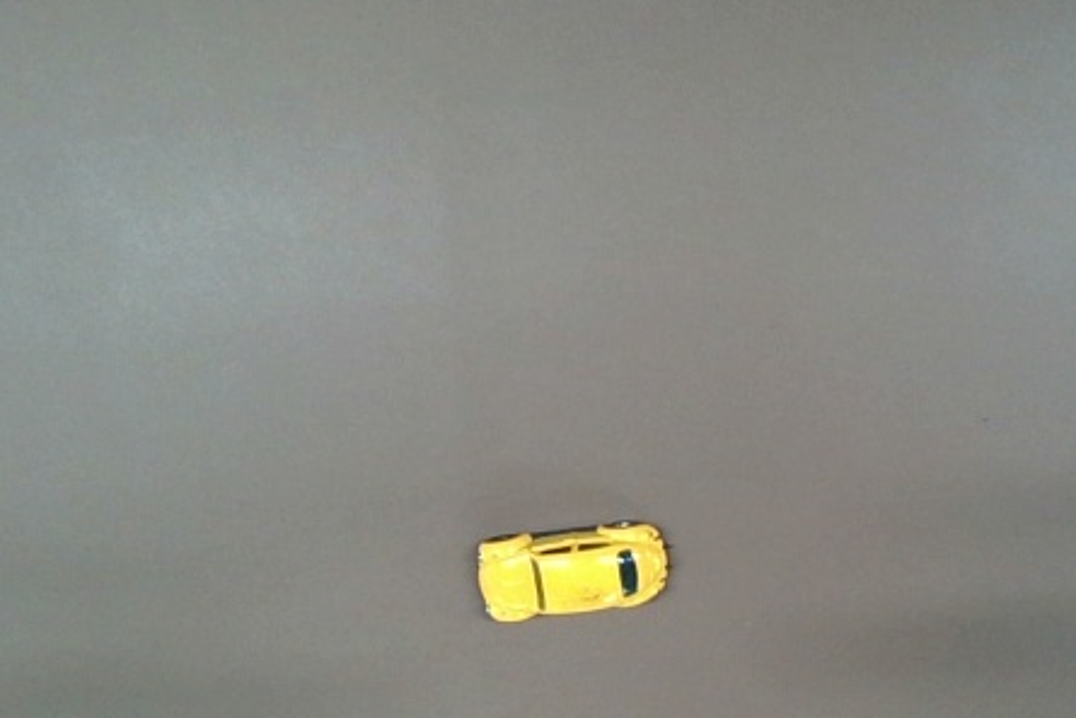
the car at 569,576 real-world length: 10.6 centimetres
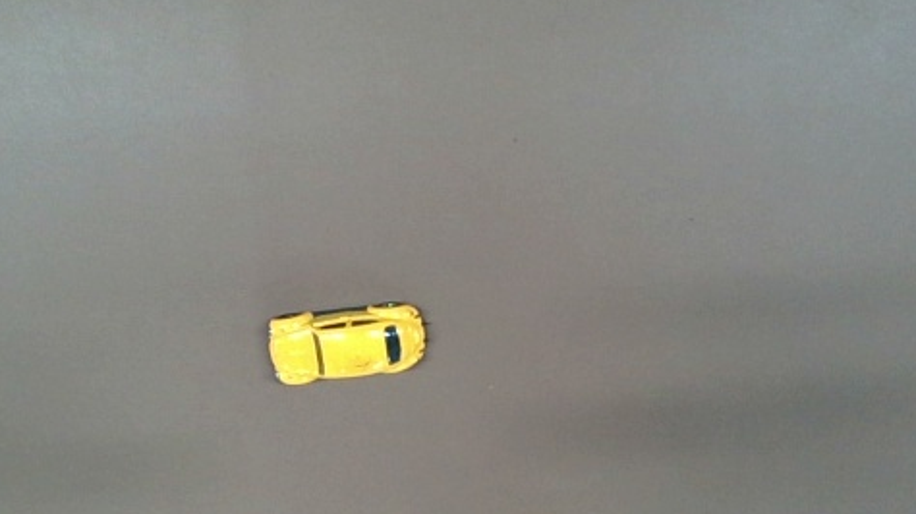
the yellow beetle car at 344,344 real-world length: 10.8 centimetres
